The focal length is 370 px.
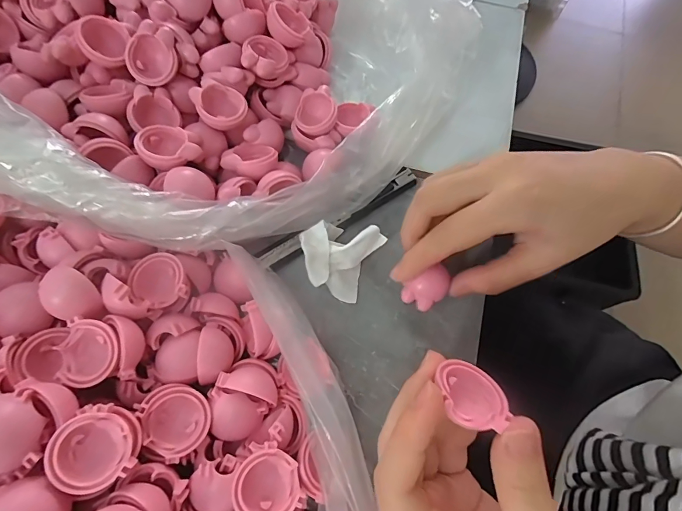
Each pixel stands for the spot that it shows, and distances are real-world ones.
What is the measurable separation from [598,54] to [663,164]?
159.0 centimetres

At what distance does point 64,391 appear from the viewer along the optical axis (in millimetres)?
165

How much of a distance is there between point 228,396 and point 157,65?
0.203 metres

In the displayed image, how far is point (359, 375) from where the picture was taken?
219 mm

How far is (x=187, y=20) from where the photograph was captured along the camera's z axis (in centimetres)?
23.7

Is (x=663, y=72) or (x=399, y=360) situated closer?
(x=399, y=360)

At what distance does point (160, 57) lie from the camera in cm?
22.9

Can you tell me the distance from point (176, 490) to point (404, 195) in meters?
0.211

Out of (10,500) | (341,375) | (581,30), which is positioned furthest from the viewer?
(581,30)

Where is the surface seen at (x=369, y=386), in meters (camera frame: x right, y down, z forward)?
(0.017, 0.077, 0.218)

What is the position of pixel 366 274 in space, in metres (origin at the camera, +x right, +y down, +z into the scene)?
(0.016, 0.012, 0.240)

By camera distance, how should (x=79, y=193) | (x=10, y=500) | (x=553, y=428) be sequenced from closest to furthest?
(x=10, y=500), (x=79, y=193), (x=553, y=428)

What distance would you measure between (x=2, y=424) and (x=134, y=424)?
0.046 metres

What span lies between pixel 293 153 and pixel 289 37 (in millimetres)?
73

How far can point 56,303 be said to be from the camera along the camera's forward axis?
6.98 inches

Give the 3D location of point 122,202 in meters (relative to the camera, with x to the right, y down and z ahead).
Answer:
(-0.108, -0.027, 0.184)

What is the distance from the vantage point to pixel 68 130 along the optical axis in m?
0.212

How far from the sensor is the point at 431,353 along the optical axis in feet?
0.540

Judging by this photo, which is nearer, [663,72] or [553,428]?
[553,428]

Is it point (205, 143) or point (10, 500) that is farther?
point (205, 143)

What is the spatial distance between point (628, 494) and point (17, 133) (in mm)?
382

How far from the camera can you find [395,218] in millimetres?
257

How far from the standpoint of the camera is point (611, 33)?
1.440m
